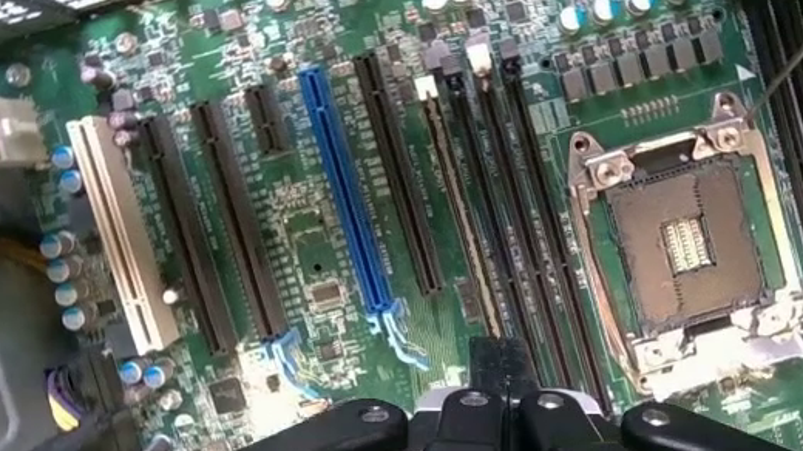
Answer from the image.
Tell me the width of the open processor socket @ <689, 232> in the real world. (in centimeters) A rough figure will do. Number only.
8
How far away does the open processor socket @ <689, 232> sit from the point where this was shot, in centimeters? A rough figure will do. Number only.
22
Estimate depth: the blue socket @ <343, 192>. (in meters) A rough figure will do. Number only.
0.21
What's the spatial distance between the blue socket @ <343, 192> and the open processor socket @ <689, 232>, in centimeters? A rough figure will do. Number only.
13
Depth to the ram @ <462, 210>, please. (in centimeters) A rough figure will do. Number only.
22
